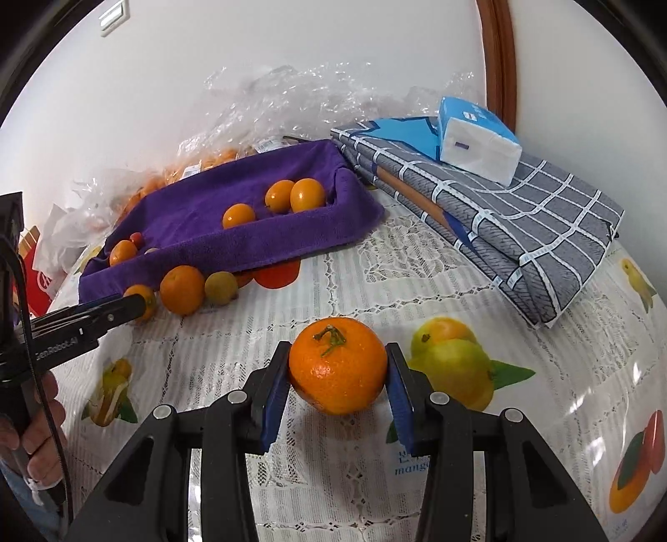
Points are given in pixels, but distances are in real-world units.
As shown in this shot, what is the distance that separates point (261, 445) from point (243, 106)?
1.715 ft

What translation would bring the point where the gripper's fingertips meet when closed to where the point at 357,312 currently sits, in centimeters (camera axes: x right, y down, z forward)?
(1.0, -1.8, 2.9)

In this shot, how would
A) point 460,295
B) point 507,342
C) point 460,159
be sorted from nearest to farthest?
point 507,342
point 460,295
point 460,159

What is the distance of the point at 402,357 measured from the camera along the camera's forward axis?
96 millimetres

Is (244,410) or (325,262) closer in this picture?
(244,410)

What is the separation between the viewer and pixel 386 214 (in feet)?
0.75

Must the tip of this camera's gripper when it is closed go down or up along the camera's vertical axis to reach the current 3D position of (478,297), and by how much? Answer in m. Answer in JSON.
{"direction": "up", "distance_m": 0.027}

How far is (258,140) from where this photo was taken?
0.37m

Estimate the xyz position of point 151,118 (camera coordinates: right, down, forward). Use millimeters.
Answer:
(-409, -361, 357)

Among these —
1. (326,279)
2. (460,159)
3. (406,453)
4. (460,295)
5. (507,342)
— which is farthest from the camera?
(460,159)

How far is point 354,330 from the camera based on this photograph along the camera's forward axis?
100mm

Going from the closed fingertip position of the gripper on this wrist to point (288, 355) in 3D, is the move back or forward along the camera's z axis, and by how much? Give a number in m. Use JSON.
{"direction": "back", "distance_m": 0.028}

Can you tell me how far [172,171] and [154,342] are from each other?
0.41m

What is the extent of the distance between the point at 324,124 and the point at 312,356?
405 millimetres

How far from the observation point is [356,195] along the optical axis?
0.20 metres

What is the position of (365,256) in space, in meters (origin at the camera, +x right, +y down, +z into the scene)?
(0.020, -0.021, 0.192)

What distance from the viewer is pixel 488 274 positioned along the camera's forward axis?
15.5 cm

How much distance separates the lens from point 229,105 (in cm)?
37.5

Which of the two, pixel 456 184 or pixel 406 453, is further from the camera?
pixel 456 184

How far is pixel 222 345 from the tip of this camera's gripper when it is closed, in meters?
0.08

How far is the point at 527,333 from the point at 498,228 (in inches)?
2.69

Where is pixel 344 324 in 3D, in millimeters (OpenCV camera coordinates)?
(2, 17, 102)

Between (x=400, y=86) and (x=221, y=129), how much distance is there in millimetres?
357

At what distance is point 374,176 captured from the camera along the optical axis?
25.9 cm

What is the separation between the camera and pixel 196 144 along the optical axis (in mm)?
396

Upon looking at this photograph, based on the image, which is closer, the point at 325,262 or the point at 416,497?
the point at 416,497

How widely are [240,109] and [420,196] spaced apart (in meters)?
0.41
